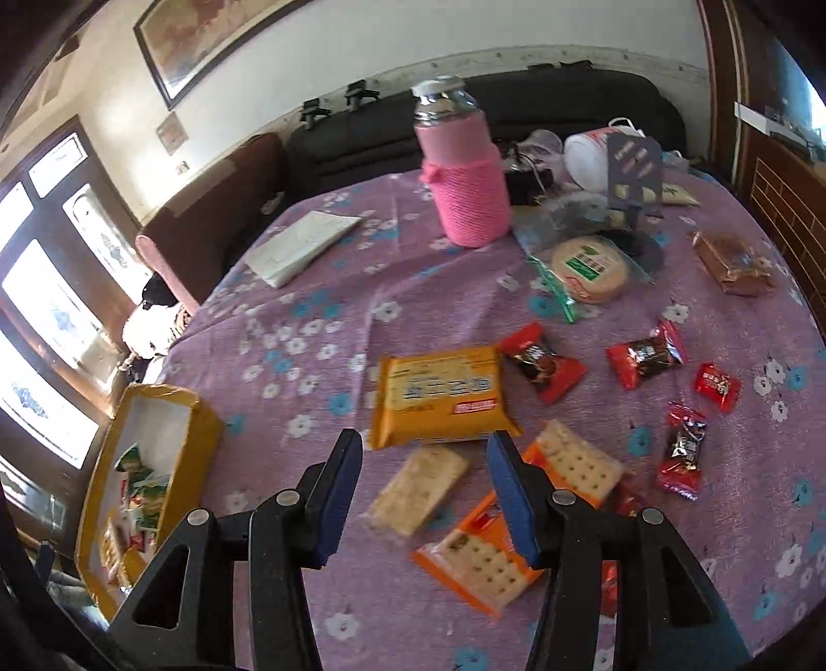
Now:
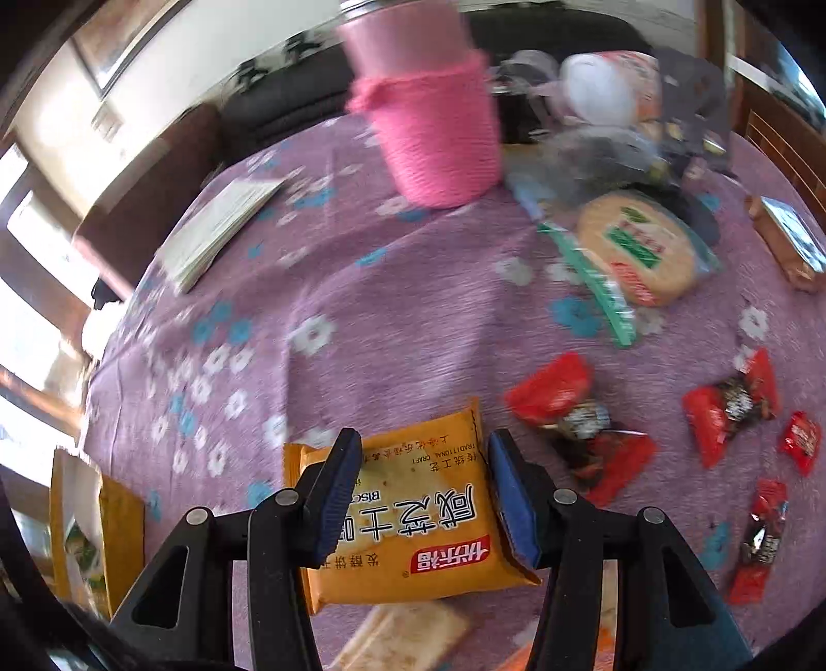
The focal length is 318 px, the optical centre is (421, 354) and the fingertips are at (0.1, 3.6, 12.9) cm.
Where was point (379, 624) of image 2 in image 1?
[411, 467]
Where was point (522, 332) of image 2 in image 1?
[510, 313]
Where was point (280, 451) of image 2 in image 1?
[360, 373]
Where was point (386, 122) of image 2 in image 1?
[439, 192]
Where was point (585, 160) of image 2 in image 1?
[562, 217]
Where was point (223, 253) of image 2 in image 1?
[312, 263]
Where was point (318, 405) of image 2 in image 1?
[388, 348]
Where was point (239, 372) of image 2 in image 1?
[332, 333]
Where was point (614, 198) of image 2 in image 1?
[579, 240]
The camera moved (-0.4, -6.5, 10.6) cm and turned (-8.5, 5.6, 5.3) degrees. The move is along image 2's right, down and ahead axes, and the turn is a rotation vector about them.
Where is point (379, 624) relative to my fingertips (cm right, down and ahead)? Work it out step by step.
Match in image 1: (411, 467)
Lens distortion: too large to triangulate
Depth ≈ 9.5 cm
Right of the camera ≈ -1.8 cm
Down from the camera ≈ 11.1 cm
From the fingertips = (right, down, depth) − fingertips = (-1.8, 11.1, 9.5) − (0.1, 3.6, 12.9) = (-1.9, 7.5, -3.4) cm
Between the fingers? no
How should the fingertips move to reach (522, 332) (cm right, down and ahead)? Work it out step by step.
Match in image 1: (510, 313)
Lens distortion: small
Corrected for the turn = (510, 313) rotated by (8.5, -5.6, -5.3) degrees = (473, 258)
Shift in y = 258 − 332 = -74 px
Pixels from centre = 258 − 354 = -96 px
Depth = (focal length × move down − pixels from centre × move ahead) / shift = (318 × (-6.5) − (-96) × 10.6) / (-74) = (-2067 − (-1017.6)) / (-74) = -1049.4 / (-74) = 14.2 cm
Right of the camera ≈ 4.7 cm
Down from the camera ≈ -1.0 cm
From the fingertips = (right, down, depth) − fingertips = (4.7, -1.0, 14.2) − (0.1, 3.6, 12.9) = (4.6, -4.6, 1.3) cm
Between the fingers? no
